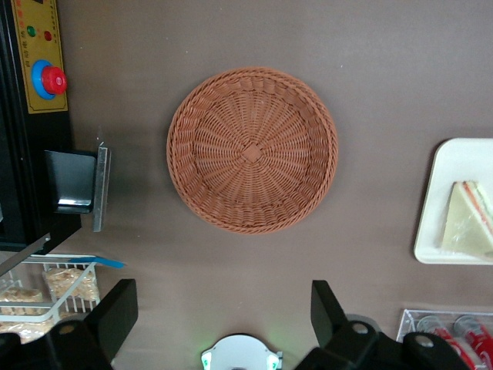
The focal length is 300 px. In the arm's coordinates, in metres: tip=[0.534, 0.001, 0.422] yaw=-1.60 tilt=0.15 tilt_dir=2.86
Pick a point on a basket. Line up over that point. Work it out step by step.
Basket: pixel (253, 150)
Going straight down, the gripper lands at: (248, 149)
Error right in the picture ≈ 0.008 m
Error up in the picture ≈ -0.002 m
Picture right, in the arm's axes = (cos(yaw), sin(yaw)) = (cos(-1.60), sin(-1.60)) = (-0.029, -1.000)
Picture up, in the arm's axes = (-sin(yaw), cos(yaw)) = (1.000, -0.029)
Move = error right * picture right + error up * picture up = 0.008 * (-0.029, -1.000) + (-0.002) * (1.000, -0.029) = (-0.002, -0.008) m
Goal = tip + move = (0.534, 0.001) + (-0.002, -0.008) = (0.532, -0.007) m
Length of the move = sqrt((-0.002)^2 + (-0.008)^2) = 0.008 m
Lined up already (within 0.02 m)? 0.008 < 0.02, so yes
